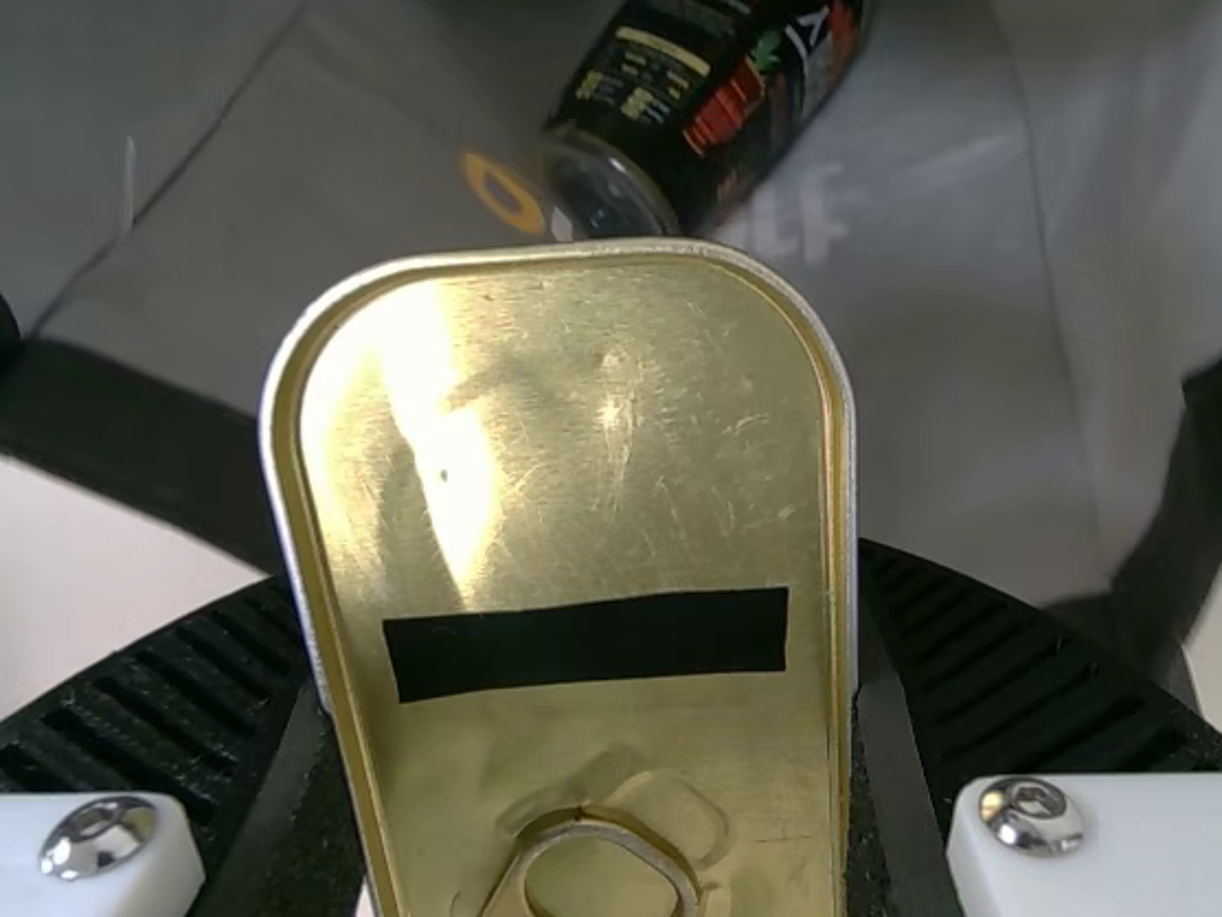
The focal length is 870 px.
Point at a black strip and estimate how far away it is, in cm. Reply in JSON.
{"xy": [591, 641], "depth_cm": 9.0}
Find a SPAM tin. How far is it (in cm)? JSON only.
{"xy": [604, 494], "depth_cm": 8.7}
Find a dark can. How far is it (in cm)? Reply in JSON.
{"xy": [709, 99], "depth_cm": 27.0}
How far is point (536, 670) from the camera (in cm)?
9.0
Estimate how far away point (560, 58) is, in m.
0.350
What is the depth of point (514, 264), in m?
0.083
